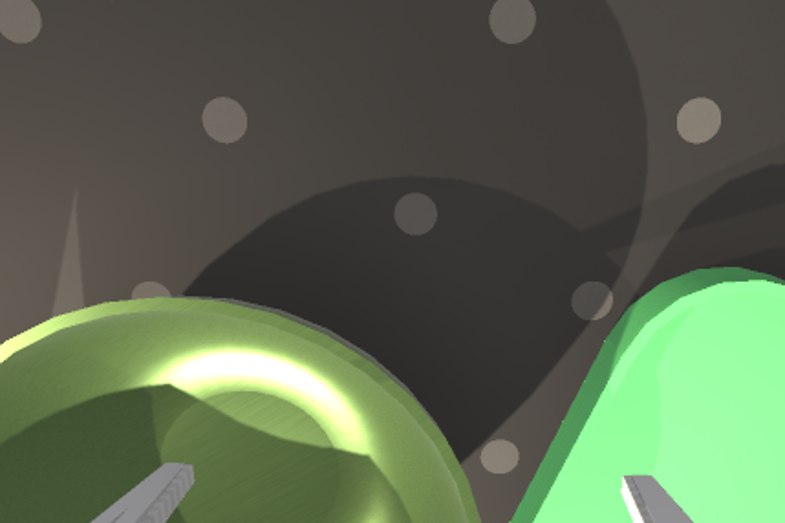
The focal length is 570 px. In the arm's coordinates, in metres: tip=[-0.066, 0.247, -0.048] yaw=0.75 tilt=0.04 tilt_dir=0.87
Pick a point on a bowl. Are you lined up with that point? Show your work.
Bowl: pixel (258, 448)
Where the gripper would land: (411, 412)
Gap right in the image ≈ -0.050 m
Gap up in the image ≈ -0.033 m
Image right, in the arm's axes = (cos(yaw), sin(yaw)) = (cos(0.75), sin(0.75)) = (0.732, 0.682)
Image up, in the arm's axes = (-sin(yaw), cos(yaw)) = (-0.682, 0.732)
Move = gap right × image right + gap up × image up = -0.050 × (0.732, 0.682) + (-0.033) × (-0.682, 0.732) = (-0.014, -0.058) m
Goal = tip + move = (-0.066, 0.247) + (-0.014, -0.058) = (-0.080, 0.189) m
Length of the move = √((-0.014)² + (-0.058)²) = 0.060 m
Lined up (within 0.02 m)? 0.060 ≥ 0.02, so no
